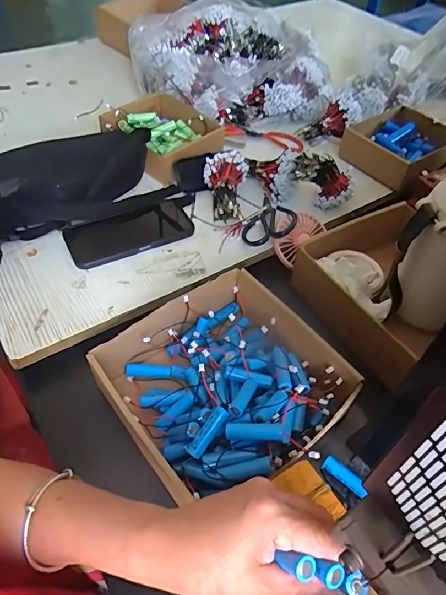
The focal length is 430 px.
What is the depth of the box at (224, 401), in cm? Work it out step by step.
Edges: (140, 452), (321, 336)
Actual span ~ 22.3 cm
Span in pixels = sqrt((321 - 140)**2 + (452 - 336)**2) = 215 px
Distance from the camera = focal length * actual span / span in pixels = 430 * 22.3 / 215 = 44.6 cm
